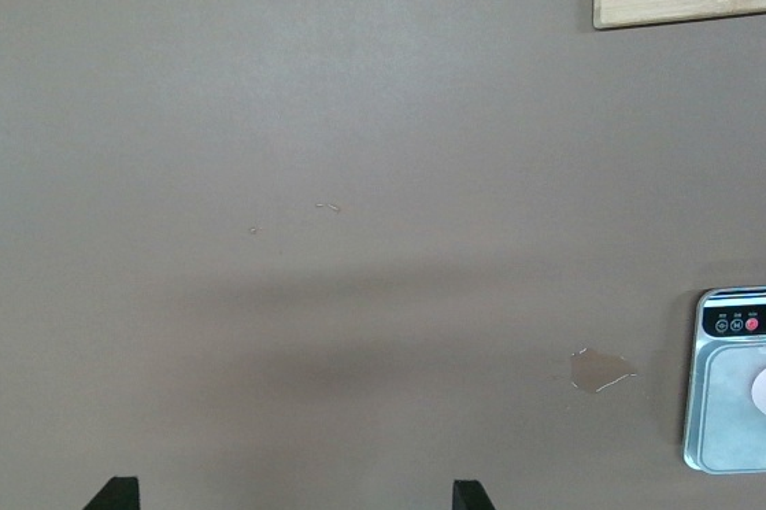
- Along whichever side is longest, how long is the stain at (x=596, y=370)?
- 6.8cm
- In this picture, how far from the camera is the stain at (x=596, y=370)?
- 56.9cm
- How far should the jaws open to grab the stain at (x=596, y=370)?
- 4.0cm
